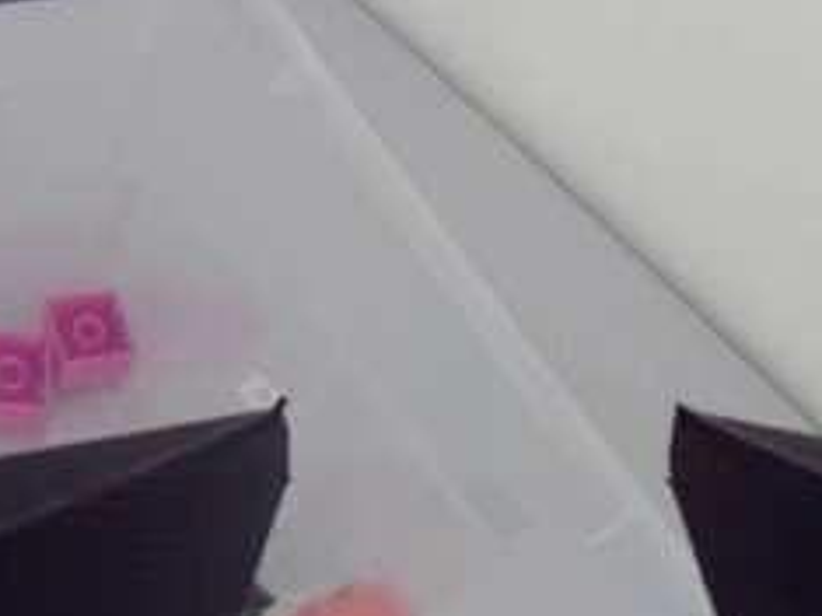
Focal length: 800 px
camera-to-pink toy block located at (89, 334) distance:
28.9 cm
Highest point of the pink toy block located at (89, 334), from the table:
2.5 cm
